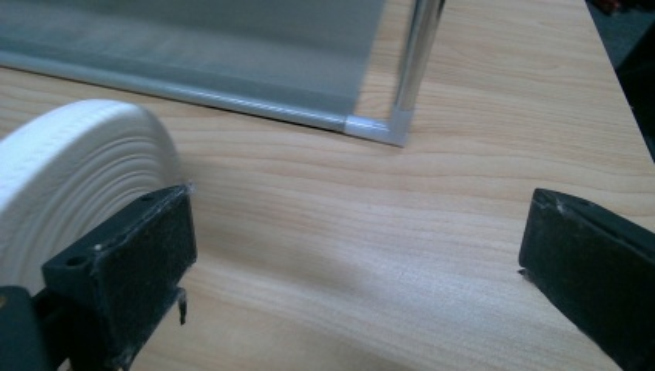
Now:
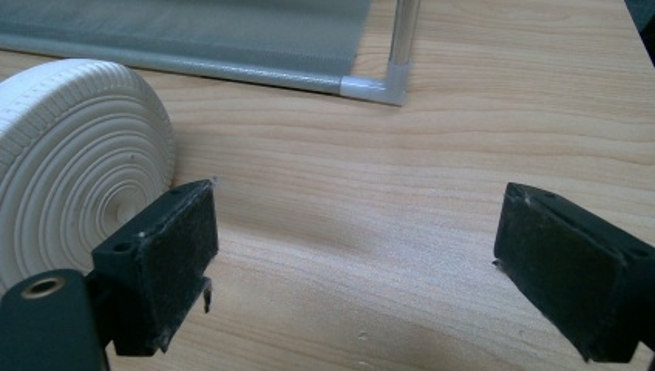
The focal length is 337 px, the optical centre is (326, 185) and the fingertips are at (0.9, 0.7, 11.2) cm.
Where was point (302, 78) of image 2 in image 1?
[308, 114]
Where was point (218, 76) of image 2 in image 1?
[223, 107]
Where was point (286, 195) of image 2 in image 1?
[289, 233]
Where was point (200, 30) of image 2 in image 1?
[205, 58]
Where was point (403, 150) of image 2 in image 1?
[405, 192]
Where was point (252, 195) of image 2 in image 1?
[255, 232]
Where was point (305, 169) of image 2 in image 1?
[308, 207]
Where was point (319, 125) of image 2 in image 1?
[322, 163]
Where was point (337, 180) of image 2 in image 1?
[340, 219]
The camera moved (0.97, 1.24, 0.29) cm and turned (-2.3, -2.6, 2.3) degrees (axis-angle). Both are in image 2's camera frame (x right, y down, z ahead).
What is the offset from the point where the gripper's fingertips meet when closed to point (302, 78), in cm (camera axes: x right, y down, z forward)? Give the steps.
Match in image 1: (308, 114)
Lens distortion: small
With the camera's turn undone = (308, 114) rotated by (2.3, 2.6, -2.3) degrees = (320, 100)
Disparity in y = 100 - 78 = 22 px
Pixels from centre = 100 - 185 = -85 px
Depth = (focal length * move down - pixels from centre * move ahead) / disparity = (337 * 1.24 - (-85) * 0.29) / 22 = (417.88 - (-24.65)) / 22 = 442.53 / 22 = 20.1 cm
Right of the camera = (x - centre x) * depth / focal length = (302 - 326) * 20.1 / 337 = -1.4 cm
Down from the camera = (y - centre y) * depth / focal length = (78 - 185) * 20.1 / 337 = -6.4 cm
From the fingertips = (right, down, depth) - fingertips = (-1.4, -6.4, 20.1) - (0.9, 0.7, 11.2) = (-2.3, -7.1, 8.9) cm
Between the fingers? no
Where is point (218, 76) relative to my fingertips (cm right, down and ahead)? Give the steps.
Match in image 1: (223, 107)
Lens distortion: small
With the camera's turn undone = (223, 107) rotated by (2.3, 2.6, -2.3) degrees = (235, 98)
Disparity in y = 98 - 76 = 22 px
Pixels from centre = 98 - 185 = -87 px
Depth = (focal length * move down - pixels from centre * move ahead) / disparity = (337 * 1.24 - (-87) * 0.29) / 22 = (417.88 - (-25.23)) / 22 = 443.11 / 22 = 20.1 cm
Right of the camera = (x - centre x) * depth / focal length = (218 - 326) * 20.1 / 337 = -6.4 cm
Down from the camera = (y - centre y) * depth / focal length = (76 - 185) * 20.1 / 337 = -6.5 cm
From the fingertips = (right, down, depth) - fingertips = (-6.4, -6.5, 20.1) - (0.9, 0.7, 11.2) = (-7.3, -7.2, 8.9) cm
Between the fingers? no
